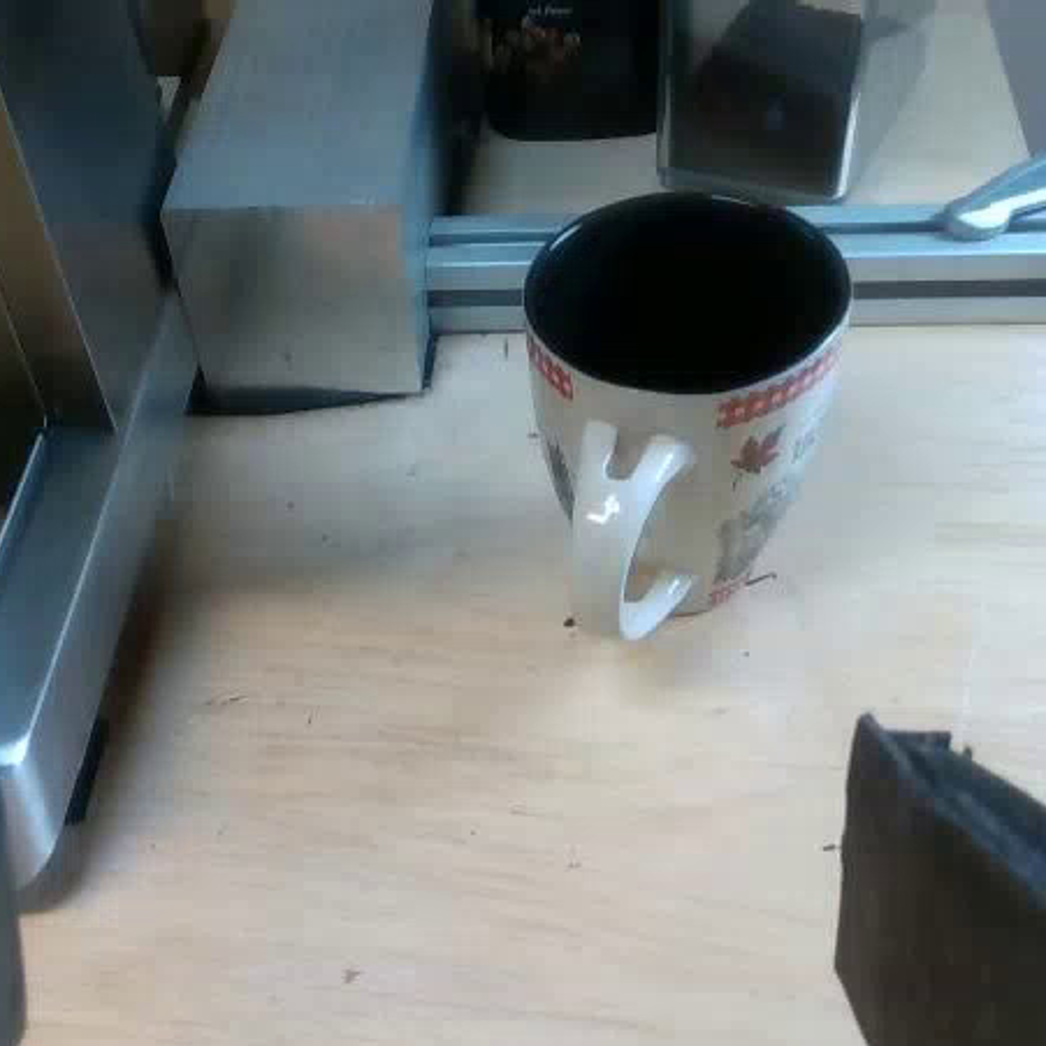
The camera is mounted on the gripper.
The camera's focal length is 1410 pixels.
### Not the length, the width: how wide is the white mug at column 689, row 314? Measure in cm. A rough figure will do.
7cm

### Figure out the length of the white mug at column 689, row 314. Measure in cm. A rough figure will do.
12cm

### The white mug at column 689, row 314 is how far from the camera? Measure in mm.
401mm

